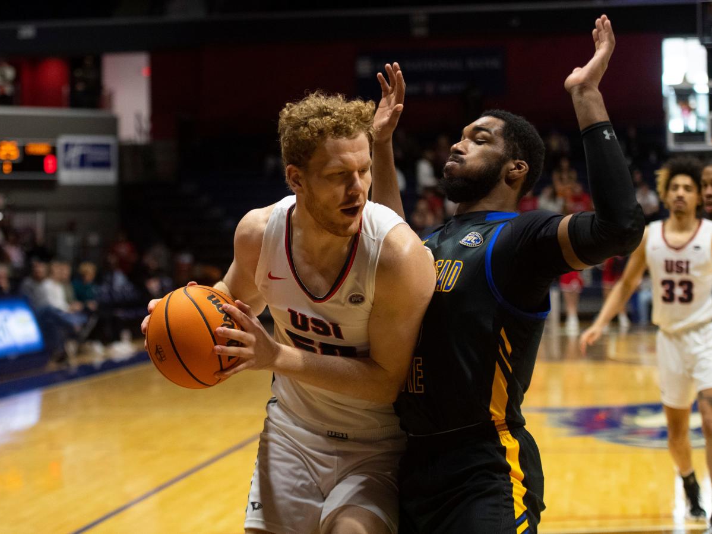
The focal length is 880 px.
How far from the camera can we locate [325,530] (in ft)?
8.99

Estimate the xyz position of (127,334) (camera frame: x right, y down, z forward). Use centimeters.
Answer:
(-358, 106, 1380)

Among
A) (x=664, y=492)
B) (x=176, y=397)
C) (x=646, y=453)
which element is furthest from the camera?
(x=176, y=397)

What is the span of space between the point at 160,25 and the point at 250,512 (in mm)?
17014

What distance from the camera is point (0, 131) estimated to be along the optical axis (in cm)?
2021

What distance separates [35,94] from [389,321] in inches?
936

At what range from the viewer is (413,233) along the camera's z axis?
8.99 feet

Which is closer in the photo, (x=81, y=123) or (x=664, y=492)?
(x=664, y=492)

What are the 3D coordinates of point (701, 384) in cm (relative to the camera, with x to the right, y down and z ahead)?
(198, 67, 502)

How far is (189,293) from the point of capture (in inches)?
105

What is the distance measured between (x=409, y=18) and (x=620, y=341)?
26.9ft

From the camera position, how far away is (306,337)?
2856mm

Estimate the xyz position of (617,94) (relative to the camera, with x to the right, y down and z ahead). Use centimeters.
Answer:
(598, -393, 2004)

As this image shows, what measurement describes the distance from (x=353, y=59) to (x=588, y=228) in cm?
1902

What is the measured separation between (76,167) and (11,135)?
223 centimetres

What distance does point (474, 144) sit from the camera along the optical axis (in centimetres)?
296

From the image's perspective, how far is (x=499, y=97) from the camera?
66.3ft

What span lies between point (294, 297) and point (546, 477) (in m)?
3.66

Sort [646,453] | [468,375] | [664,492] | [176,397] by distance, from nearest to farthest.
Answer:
1. [468,375]
2. [664,492]
3. [646,453]
4. [176,397]

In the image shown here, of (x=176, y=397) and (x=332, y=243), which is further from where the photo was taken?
(x=176, y=397)

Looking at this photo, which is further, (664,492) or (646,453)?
(646,453)

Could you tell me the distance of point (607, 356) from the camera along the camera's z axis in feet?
38.5

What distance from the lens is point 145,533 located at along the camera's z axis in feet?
16.0
